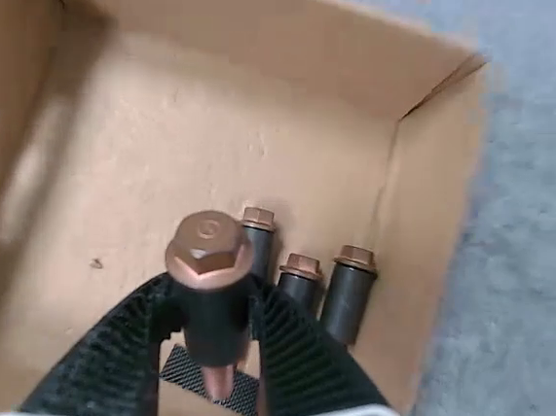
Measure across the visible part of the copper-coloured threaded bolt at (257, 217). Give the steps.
True size ≈ 1.4 cm
Opposite edges: (244, 215), (273, 221)
Size in the image = √((273 − 244)² + (221 − 215)²) = 30 px
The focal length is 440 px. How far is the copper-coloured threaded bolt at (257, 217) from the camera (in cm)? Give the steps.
Distance from the camera = focal length × true size ÷ size in the image = 440 × 1.4 ÷ 30 = 20.5 cm
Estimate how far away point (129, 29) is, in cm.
20.9
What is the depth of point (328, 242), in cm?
21.2
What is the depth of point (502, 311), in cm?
21.7
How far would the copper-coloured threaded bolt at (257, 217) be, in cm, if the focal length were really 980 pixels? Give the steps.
Distance from the camera = focal length × true size ÷ size in the image = 980 × 1.4 ÷ 30 = 45.7 cm
